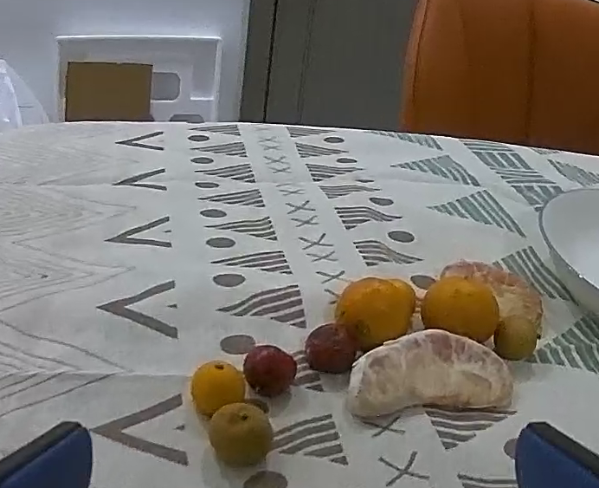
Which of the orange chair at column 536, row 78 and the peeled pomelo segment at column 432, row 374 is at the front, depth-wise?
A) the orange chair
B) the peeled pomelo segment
B
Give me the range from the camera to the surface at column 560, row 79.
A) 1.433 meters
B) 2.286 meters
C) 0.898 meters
C
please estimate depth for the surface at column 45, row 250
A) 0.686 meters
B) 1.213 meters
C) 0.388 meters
C
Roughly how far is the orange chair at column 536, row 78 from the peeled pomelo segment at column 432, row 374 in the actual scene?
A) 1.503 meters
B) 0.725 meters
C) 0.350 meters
B
